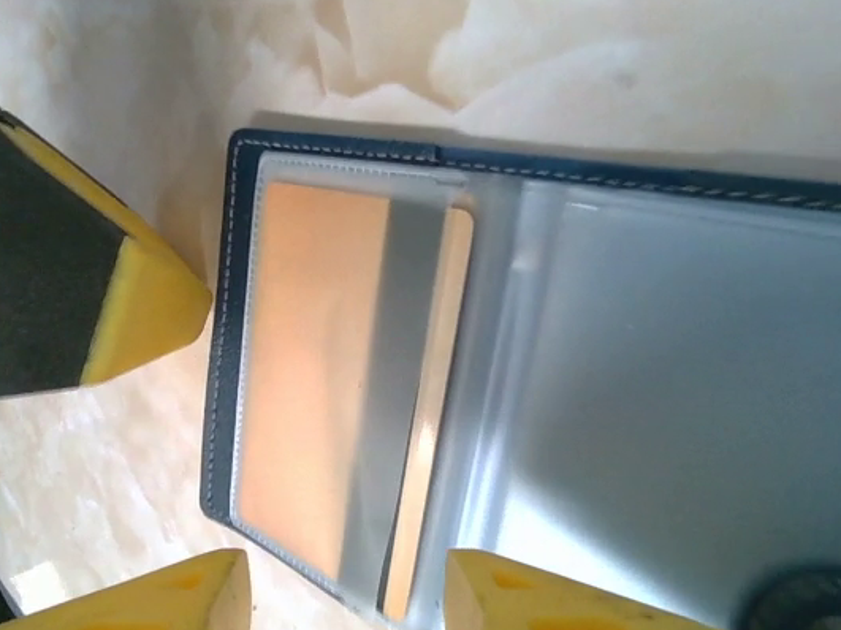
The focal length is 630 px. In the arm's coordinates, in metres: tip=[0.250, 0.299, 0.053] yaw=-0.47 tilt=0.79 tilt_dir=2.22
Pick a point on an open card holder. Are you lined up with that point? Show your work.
Open card holder: pixel (661, 369)
Where the gripper would land if lowered straight down: (467, 510)
Gap right in the image ≈ 0.033 m
Gap up in the image ≈ 0.030 m
Image right, in the arm's axes = (cos(yaw), sin(yaw)) = (cos(-0.47), sin(-0.47)) = (0.892, -0.453)
Image up, in the arm's axes = (-sin(yaw), cos(yaw)) = (0.453, 0.892)
Move = gap right · image right + gap up · image up = 0.033 · (0.892, -0.453) + 0.030 · (0.453, 0.892) = (0.043, 0.012) m
Target = tip + move = (0.250, 0.299) + (0.043, 0.012) = (0.293, 0.311) m
Distance to move = √(0.043² + 0.012²) = 0.045 m
Lined up (within 0.02 m)? 0.045 ≥ 0.02, so no
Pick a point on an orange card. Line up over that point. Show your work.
Orange card: pixel (312, 369)
Where the gripper would land if lowered straight down: (467, 510)
Gap right in the image ≈ -0.039 m
Gap up in the image ≈ 0.023 m
Image right, in the arm's axes = (cos(yaw), sin(yaw)) = (cos(-0.47), sin(-0.47)) = (0.892, -0.453)
Image up, in the arm's axes = (-sin(yaw), cos(yaw)) = (0.453, 0.892)
Move = gap right · image right + gap up · image up = -0.039 · (0.892, -0.453) + 0.023 · (0.453, 0.892) = (-0.024, 0.038) m
Target = tip + move = (0.250, 0.299) + (-0.024, 0.038) = (0.226, 0.337) m
Distance to move = √((-0.024)² + 0.038²) = 0.045 m
Lined up before the move (within 0.02 m)? 0.045 ≥ 0.02, so no
